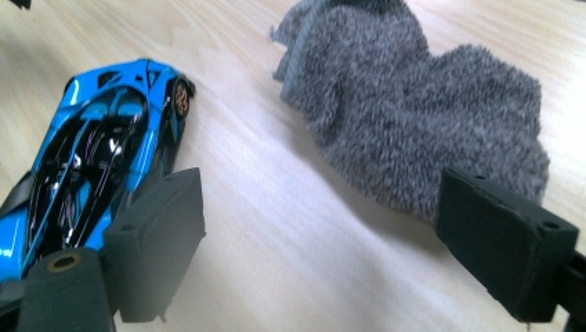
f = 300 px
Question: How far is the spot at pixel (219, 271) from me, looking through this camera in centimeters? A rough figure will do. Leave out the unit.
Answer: 15

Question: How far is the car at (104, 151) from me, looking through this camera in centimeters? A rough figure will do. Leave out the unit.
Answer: 15

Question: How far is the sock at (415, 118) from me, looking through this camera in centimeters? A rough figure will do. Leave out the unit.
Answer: 14

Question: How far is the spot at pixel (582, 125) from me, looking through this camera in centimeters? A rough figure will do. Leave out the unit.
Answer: 18

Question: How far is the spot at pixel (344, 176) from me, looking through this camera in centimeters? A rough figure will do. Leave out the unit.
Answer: 15

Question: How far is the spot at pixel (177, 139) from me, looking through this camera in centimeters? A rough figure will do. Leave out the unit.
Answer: 18

